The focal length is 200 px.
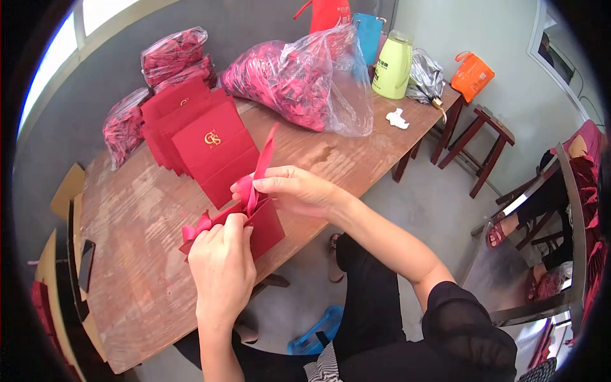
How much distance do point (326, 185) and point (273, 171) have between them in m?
0.07

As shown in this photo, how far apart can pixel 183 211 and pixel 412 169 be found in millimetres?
1190

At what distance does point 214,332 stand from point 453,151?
1429 millimetres

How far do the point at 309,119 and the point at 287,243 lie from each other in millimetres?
306

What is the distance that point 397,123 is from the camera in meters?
0.53

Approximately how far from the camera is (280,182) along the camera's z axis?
9.16 inches

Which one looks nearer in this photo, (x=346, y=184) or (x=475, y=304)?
(x=475, y=304)

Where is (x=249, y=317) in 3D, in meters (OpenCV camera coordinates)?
(-0.268, 0.513, 0.666)

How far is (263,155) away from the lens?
0.25 m

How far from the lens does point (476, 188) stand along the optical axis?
1.02 meters

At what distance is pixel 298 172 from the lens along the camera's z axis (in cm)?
25.7

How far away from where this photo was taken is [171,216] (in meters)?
0.36

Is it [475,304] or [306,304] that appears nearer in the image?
[475,304]

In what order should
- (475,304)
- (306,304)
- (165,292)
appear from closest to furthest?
(475,304), (165,292), (306,304)

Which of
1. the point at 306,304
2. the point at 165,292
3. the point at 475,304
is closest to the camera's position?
the point at 475,304

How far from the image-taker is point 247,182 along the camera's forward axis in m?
0.23

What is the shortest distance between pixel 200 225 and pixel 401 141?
520 mm

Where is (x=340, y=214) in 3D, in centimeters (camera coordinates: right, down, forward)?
(3.7, 2.9, 26.9)

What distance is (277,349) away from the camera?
62.7 cm

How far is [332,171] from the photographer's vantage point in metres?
0.43

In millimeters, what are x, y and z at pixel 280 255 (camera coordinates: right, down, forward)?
(-59, 109, 332)

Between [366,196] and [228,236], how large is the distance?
105.5 centimetres
